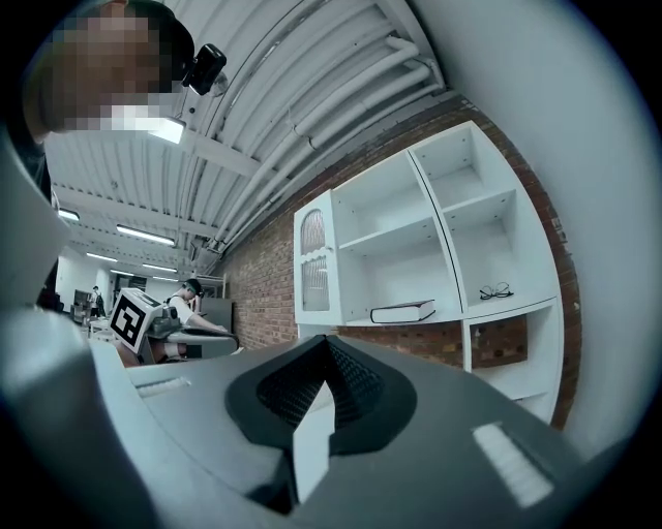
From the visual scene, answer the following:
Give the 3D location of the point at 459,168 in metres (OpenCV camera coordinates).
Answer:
(0.611, -0.439, 0.551)

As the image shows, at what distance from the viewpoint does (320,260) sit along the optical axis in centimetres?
71.4

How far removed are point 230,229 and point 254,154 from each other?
1.34 meters

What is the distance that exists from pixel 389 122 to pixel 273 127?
1029mm

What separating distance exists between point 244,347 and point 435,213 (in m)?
2.47

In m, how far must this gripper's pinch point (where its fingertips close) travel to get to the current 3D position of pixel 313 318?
0.61

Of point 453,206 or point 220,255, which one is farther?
point 220,255

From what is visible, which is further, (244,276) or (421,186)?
(244,276)

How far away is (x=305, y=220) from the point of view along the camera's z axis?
84.9cm

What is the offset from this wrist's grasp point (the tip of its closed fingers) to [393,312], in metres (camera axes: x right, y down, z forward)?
(0.193, 0.098, 0.325)

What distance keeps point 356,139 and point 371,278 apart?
1104 millimetres

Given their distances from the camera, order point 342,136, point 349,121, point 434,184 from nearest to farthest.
point 434,184
point 349,121
point 342,136

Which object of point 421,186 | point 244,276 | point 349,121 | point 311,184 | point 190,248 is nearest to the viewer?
point 421,186

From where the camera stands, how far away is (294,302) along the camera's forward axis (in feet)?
4.19

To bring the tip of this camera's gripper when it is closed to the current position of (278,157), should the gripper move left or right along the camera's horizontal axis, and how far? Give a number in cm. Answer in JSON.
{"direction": "left", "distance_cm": 41.6}

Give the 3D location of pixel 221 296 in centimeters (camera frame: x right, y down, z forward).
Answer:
(-232.4, 74.2, 292.2)

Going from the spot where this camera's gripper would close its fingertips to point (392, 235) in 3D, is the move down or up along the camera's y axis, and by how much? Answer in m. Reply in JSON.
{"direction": "up", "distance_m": 0.152}

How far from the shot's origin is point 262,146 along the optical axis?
1.33 meters

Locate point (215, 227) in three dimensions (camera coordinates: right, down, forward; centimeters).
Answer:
(-231.6, -67.9, 271.3)

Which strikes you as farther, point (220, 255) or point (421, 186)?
point (220, 255)

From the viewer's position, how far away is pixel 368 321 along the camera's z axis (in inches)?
20.54

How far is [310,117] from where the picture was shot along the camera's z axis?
818 mm

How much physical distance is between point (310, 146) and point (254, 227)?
1587 mm

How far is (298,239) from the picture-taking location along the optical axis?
33.64 inches

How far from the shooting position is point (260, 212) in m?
1.78

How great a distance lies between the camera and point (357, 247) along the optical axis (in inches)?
26.07

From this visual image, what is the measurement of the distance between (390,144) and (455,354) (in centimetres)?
130.1
